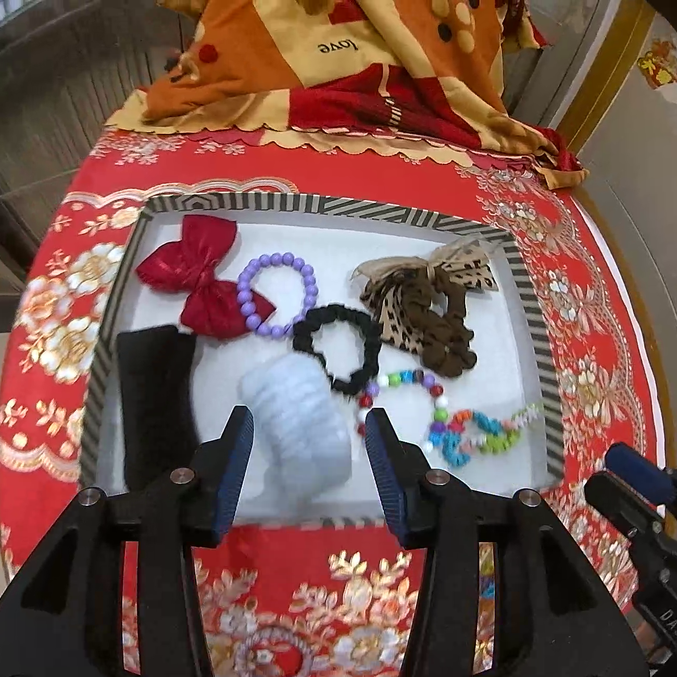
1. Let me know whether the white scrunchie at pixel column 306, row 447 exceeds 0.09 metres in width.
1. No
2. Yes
1
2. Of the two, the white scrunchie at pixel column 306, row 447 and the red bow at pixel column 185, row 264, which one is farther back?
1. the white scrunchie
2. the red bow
2
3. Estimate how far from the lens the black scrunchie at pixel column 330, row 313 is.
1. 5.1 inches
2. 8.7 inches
2
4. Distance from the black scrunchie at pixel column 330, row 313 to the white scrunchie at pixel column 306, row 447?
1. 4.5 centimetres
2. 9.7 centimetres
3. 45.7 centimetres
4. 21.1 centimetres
2
